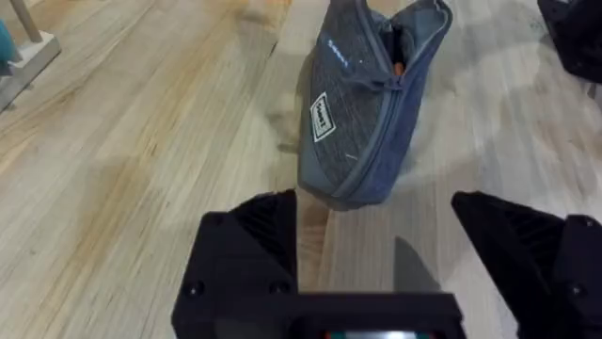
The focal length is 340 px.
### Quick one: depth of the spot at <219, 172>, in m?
The camera is 0.270 m from the spot at <219, 172>.

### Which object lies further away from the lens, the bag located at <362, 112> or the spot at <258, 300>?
The bag located at <362, 112> is further away.

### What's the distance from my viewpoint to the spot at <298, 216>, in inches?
About 10.3 in.

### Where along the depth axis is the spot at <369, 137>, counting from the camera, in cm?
22.5 cm from the camera.

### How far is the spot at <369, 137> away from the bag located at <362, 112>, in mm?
About 19 mm.

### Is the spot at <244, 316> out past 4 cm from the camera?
yes

